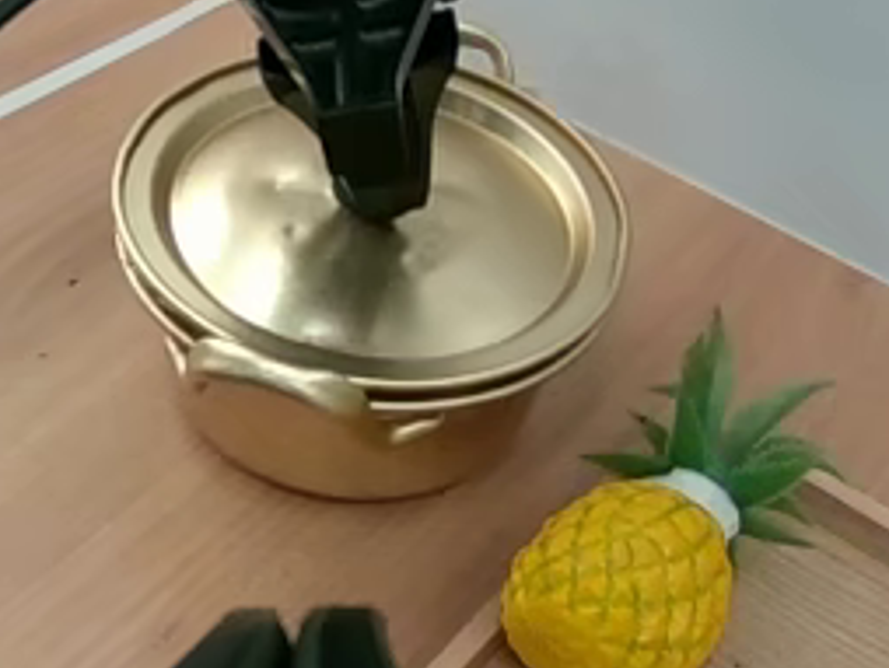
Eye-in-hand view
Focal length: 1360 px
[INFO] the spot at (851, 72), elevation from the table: 8.4 centimeters
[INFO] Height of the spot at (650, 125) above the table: 1.8 centimeters
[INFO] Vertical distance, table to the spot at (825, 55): 8.6 centimeters
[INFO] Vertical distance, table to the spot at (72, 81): 0.0 centimeters
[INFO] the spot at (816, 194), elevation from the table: 2.3 centimeters
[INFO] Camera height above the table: 35.3 centimeters
